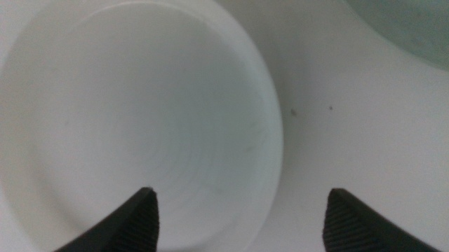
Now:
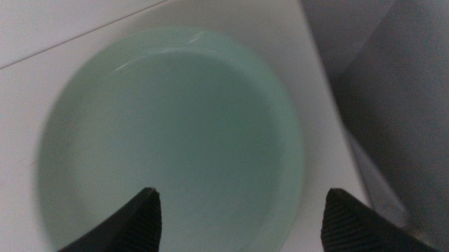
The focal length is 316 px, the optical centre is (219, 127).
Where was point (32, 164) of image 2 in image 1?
out of view
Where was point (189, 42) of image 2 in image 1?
out of view
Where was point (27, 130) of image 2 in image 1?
out of view
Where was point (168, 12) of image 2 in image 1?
out of view
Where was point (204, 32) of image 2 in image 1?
out of view
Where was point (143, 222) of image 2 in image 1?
on the gripper
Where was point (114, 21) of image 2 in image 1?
out of view
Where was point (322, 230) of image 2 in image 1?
on the gripper
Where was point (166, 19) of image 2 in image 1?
out of view
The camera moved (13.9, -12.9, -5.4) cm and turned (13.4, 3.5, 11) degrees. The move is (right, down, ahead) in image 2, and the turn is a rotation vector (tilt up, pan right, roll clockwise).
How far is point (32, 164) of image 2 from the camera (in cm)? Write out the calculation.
Same point in image 1: out of view, so can't triangulate
Estimated depth ≈ 24.8 cm
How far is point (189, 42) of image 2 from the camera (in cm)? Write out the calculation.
Same point in image 1: out of view, so can't triangulate
Estimated depth ≈ 24.1 cm
